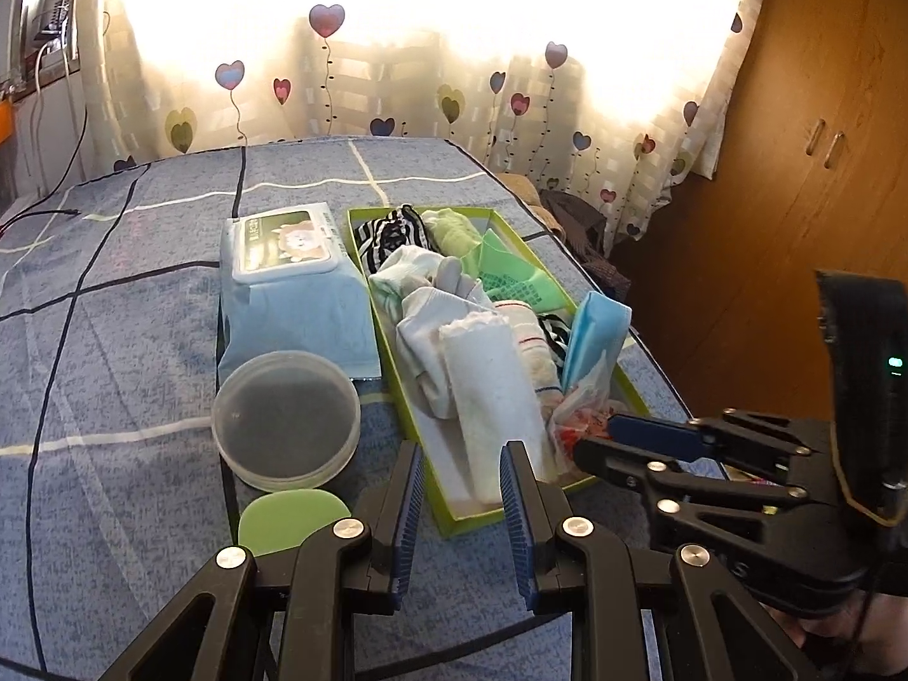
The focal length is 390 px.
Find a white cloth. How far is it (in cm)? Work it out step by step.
Location: (497, 404)
Edge pixels: (457, 415), (535, 398)
Apparent span = sqrt((535 - 457)^2 + (415 - 398)^2) = 80 px
Real span: about 4.4 cm
Depth = focal length * real span / apparent span = 390 * 4.4 / 80 = 21.5 cm
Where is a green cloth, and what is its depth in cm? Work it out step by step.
Location: (508, 276)
Edge pixels: (471, 249), (550, 311)
Apparent span = sqrt((550 - 471)^2 + (311 - 249)^2) = 100 px
Real span: about 7.4 cm
Depth = focal length * real span / apparent span = 390 * 7.4 / 100 = 28.9 cm
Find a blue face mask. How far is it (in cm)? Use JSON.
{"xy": [600, 327], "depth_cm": 23.2}
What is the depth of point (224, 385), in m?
0.159
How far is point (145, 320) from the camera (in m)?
0.234
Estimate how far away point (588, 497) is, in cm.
22.4
